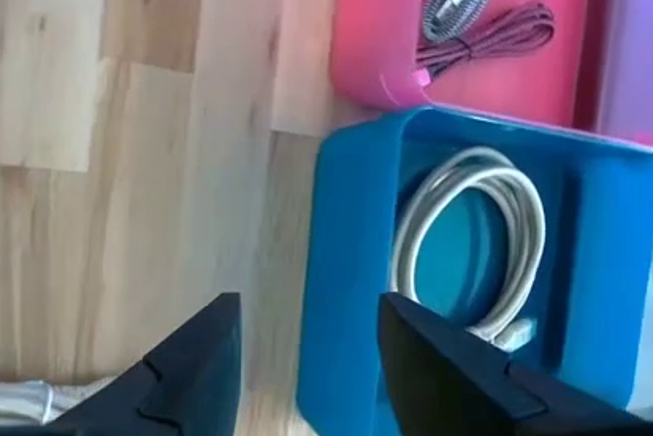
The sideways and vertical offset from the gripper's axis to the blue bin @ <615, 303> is 0.242 m right and 0.130 m down.
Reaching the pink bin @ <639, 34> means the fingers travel 0.257 m right, 0.054 m up and 0.298 m forward.
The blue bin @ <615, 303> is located 0.360 m from the end effector's fingertips.
